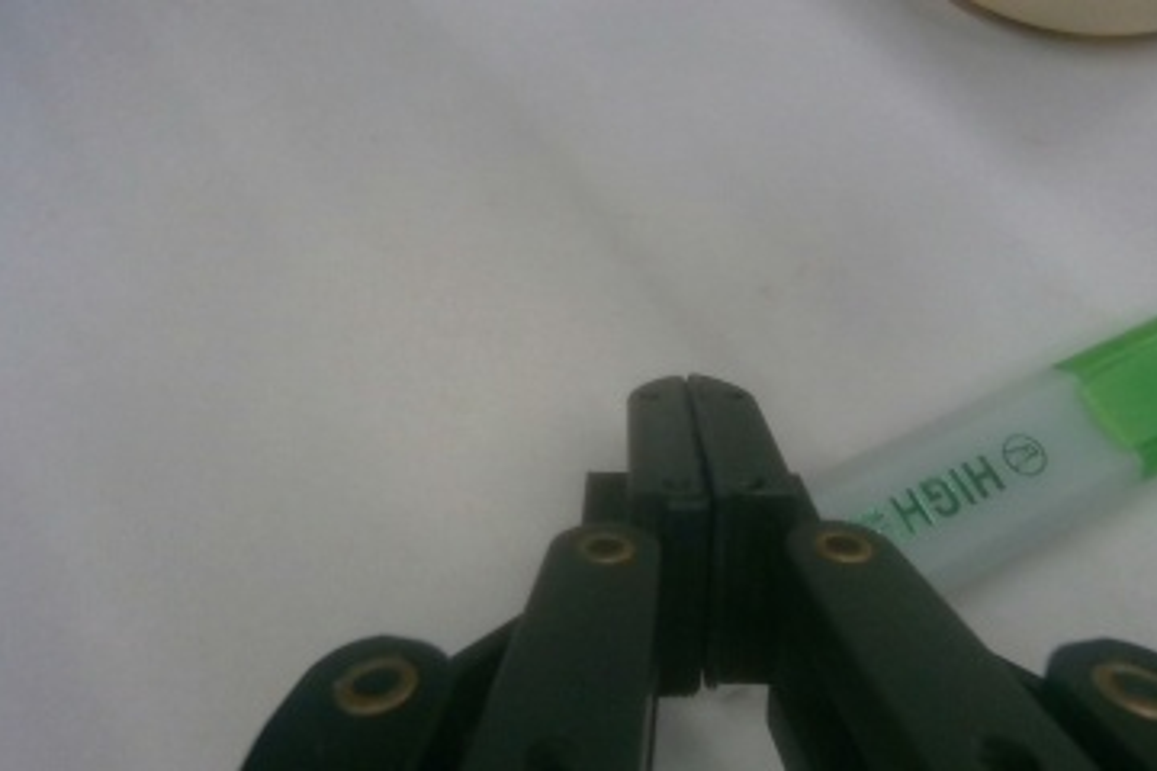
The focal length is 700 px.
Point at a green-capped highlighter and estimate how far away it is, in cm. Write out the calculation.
Pixel: (1017, 464)
Opposite edges: (1032, 379), (1093, 510)
Apparent size = √((1093 − 1032)² + (510 − 379)²) = 145 px
Real size ≈ 2.5 cm
Depth = focal length × real size / apparent size = 700 × 2.5 / 145 = 12.1 cm
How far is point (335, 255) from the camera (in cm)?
14.2
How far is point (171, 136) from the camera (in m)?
0.154
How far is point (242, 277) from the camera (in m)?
0.140
